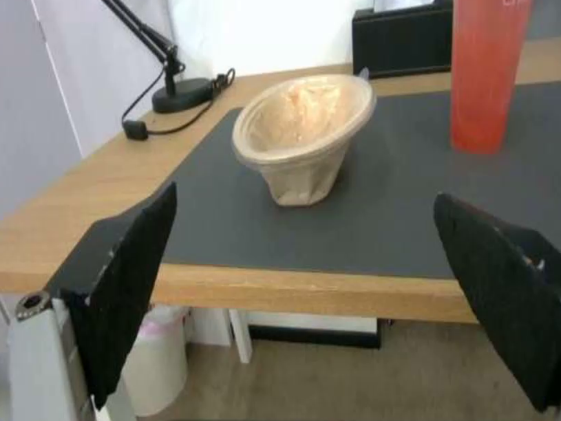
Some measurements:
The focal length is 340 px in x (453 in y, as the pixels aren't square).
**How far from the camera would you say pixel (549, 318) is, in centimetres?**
about 8.1 cm

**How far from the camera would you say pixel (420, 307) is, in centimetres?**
about 26.7 cm

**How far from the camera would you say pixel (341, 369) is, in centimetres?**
about 114.6 cm

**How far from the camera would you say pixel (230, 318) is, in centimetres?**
about 118.8 cm

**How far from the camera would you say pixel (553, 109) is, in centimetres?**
about 44.6 cm

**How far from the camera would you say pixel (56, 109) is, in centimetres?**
about 99.2 cm

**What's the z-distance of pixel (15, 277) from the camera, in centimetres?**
about 37.8 cm

